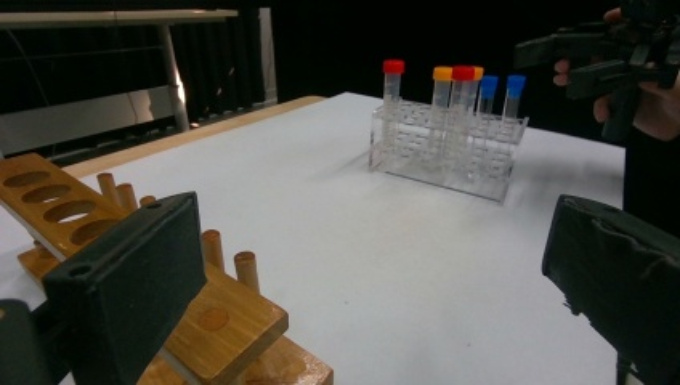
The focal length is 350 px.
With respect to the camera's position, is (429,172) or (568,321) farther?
(429,172)

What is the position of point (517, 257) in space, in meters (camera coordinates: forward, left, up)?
(0.288, -0.147, -0.053)

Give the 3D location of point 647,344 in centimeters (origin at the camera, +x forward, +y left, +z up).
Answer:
(6.4, -5.6, -2.8)

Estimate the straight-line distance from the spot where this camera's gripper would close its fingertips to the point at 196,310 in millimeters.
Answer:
71

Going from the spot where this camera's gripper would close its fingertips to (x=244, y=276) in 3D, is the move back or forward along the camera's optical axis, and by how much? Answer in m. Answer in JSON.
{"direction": "forward", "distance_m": 0.054}

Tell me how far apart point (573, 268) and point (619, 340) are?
0.016 meters

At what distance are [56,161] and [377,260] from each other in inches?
86.02

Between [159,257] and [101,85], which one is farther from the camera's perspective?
[101,85]

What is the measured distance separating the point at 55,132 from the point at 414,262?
174.4 centimetres

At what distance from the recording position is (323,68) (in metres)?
1.517

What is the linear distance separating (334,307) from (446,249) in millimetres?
114

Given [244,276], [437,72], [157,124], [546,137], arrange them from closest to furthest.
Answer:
[244,276] → [437,72] → [546,137] → [157,124]

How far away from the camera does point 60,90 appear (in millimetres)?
1634

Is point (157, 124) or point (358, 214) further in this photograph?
point (157, 124)

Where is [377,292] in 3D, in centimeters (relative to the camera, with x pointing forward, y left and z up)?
(25.0, -2.7, -7.1)

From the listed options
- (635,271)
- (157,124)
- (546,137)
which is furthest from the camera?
(157,124)

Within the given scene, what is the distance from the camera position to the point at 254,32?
2487 mm

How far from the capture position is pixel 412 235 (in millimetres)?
311

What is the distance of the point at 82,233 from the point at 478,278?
25.4 cm

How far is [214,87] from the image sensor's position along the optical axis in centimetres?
240.1

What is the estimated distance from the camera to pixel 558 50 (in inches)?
14.36

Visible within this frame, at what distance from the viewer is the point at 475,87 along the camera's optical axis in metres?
0.348

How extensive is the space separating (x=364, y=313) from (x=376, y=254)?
0.209 feet

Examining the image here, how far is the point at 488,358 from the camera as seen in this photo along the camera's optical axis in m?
0.206

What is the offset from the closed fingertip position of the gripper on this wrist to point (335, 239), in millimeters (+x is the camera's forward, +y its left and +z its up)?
(189, 13, -33)

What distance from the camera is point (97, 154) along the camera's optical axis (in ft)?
6.277

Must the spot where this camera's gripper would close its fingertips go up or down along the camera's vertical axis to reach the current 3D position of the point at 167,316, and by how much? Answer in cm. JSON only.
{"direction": "down", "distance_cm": 1.8}
